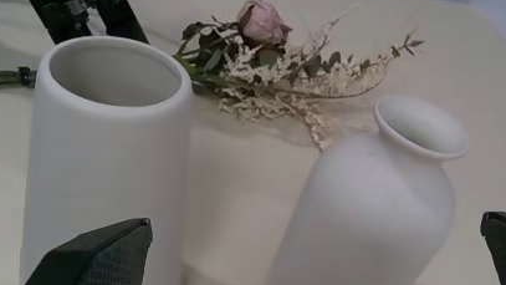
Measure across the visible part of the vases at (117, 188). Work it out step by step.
Real span ~ 6.6 cm
Opposite edges: (26, 181), (187, 194)
Span in the image = sqrt((187 - 26)**2 + (194 - 181)**2) = 162 px
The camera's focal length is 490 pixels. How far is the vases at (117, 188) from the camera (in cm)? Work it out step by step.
Depth = focal length * real span / span in the image = 490 * 6.6 / 162 = 20.0 cm
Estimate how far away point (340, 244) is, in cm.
23.1
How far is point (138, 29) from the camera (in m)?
0.371
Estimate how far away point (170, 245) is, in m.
0.228
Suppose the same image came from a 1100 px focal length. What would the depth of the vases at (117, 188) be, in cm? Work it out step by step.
Depth = focal length * real span / span in the image = 1100 * 6.6 / 162 = 44.8 cm
